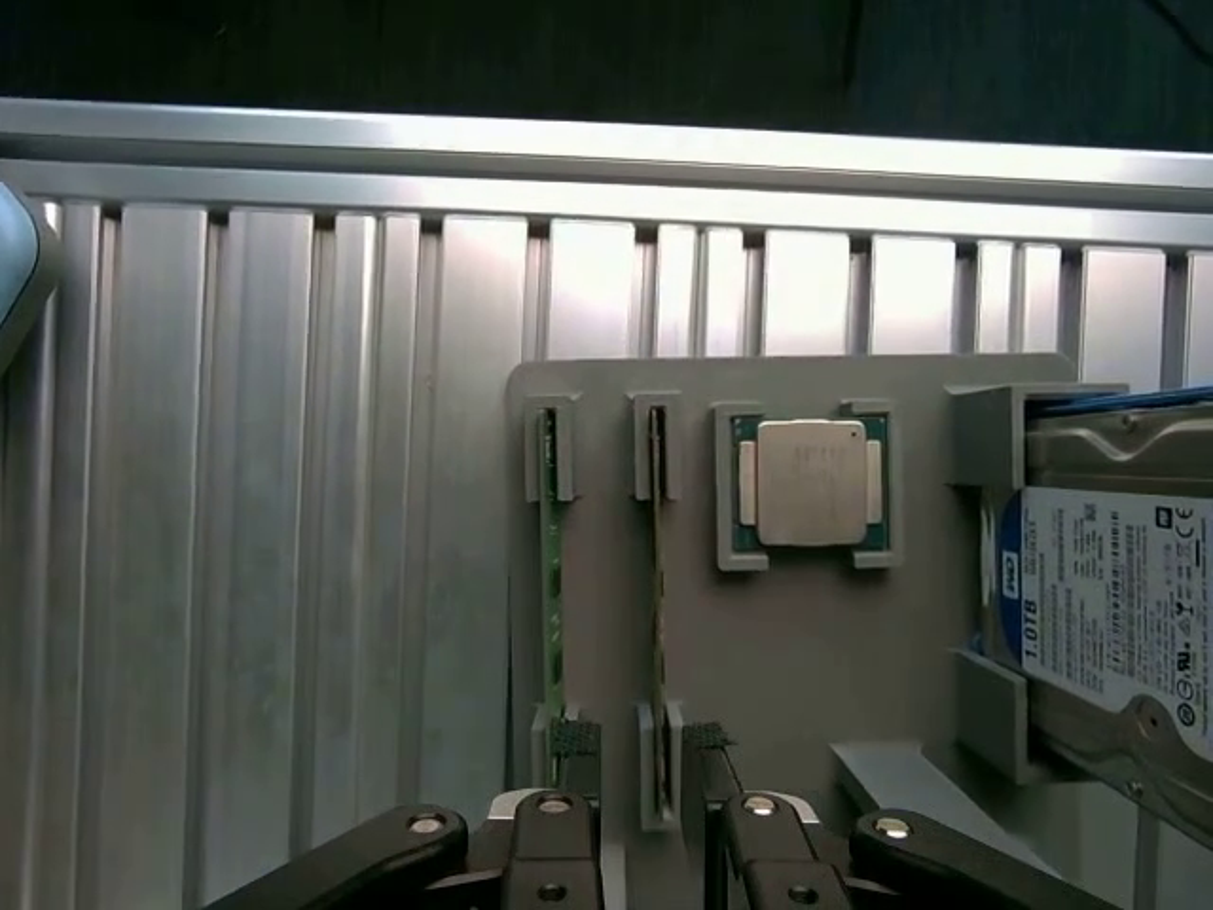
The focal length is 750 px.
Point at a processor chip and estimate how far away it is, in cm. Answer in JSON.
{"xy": [810, 463], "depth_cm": 25.4}
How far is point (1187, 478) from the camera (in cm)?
17.0
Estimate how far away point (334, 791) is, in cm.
27.3
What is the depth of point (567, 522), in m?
0.268
